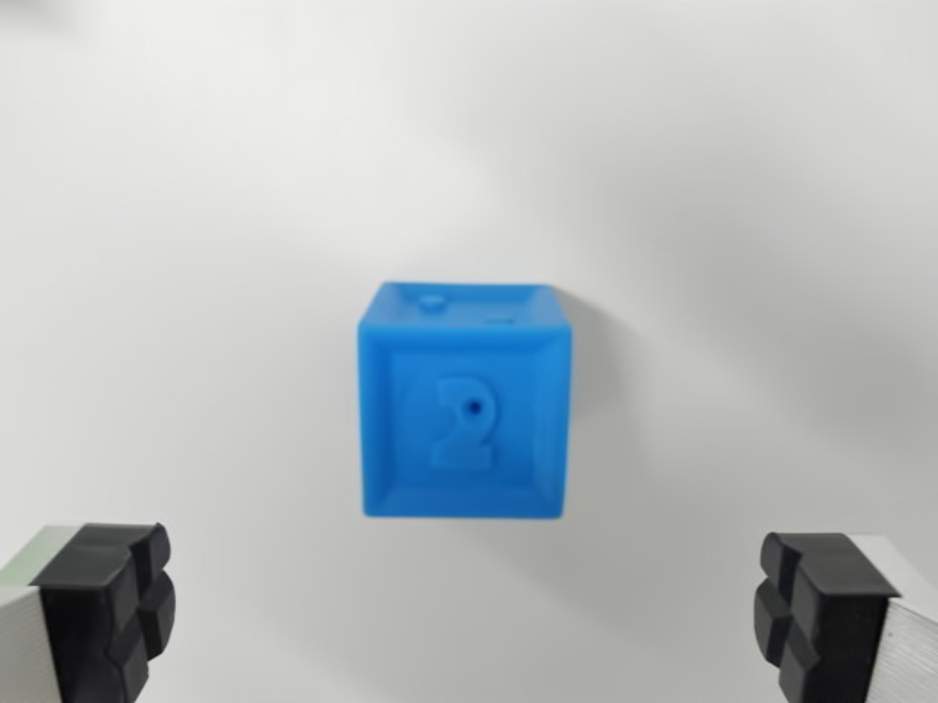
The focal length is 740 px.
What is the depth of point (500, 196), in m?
0.23
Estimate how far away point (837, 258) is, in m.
0.23
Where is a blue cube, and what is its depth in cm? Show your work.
Location: (463, 365)
Edges: (361, 399), (570, 401)
Size in the image = √((570 - 361)² + (401 - 399)²) = 209 px
Real size ≈ 5.4 cm
Depth = focal length · real size / size in the image = 740 · 5.4 / 209 = 19.1 cm
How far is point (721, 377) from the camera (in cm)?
24.1
